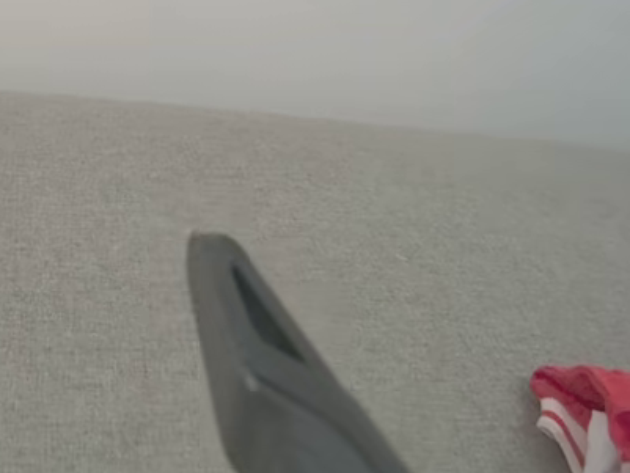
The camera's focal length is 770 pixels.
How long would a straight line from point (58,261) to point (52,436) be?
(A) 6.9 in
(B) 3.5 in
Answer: (B) 3.5 in
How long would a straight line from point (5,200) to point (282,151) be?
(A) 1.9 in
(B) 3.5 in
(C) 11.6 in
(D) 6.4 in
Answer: (D) 6.4 in
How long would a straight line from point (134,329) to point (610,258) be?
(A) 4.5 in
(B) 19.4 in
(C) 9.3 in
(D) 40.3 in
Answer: (C) 9.3 in
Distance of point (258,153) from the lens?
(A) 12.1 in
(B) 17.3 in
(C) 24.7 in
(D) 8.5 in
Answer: (B) 17.3 in
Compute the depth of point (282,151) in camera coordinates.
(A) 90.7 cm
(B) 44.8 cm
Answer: (B) 44.8 cm
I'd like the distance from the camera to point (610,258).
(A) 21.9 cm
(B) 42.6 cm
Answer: (B) 42.6 cm
